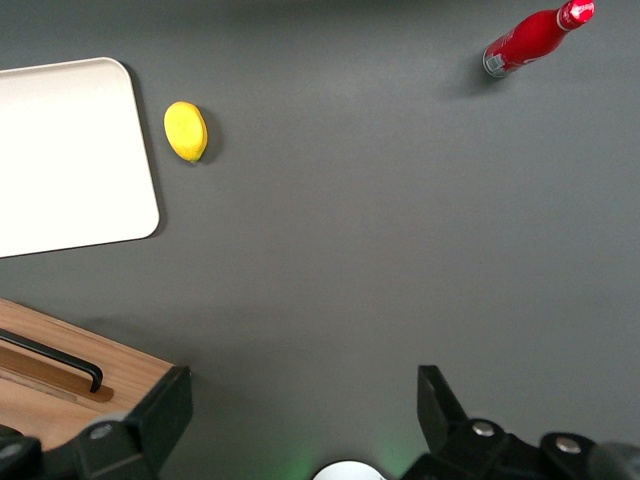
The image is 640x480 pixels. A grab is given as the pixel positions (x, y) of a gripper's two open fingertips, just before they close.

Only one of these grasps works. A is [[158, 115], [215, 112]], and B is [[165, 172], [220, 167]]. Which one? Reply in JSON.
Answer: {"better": "A", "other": "misses"}

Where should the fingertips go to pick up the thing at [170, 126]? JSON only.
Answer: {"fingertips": [[164, 138], [214, 120]]}

